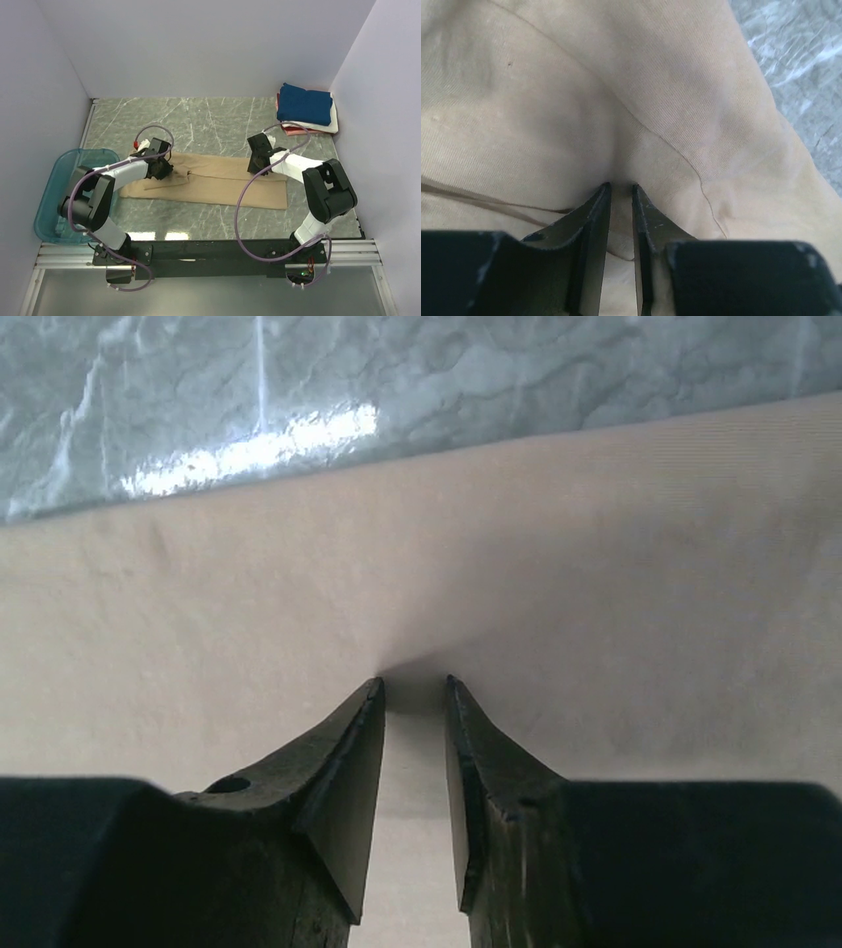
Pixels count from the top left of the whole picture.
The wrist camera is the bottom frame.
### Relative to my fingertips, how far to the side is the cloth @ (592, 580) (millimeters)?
47 mm right.

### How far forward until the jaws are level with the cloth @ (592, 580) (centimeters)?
1.6 cm.

